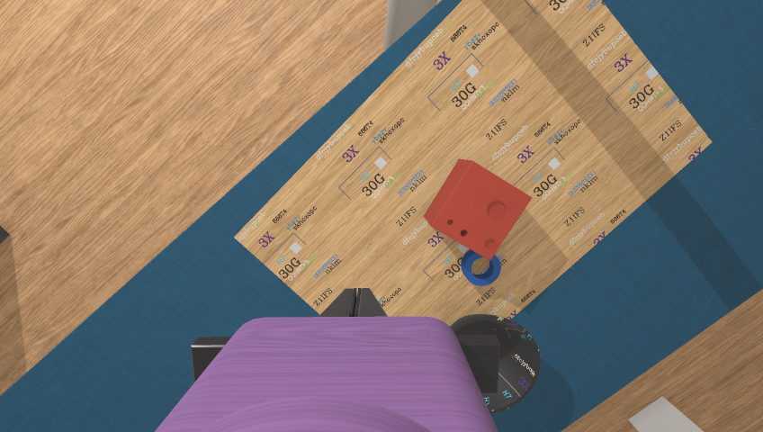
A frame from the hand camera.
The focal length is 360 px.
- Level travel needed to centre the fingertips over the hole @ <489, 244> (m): 0.159
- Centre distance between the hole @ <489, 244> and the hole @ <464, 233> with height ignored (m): 0.036
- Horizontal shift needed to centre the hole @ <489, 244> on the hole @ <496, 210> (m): 0.043
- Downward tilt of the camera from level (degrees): 79
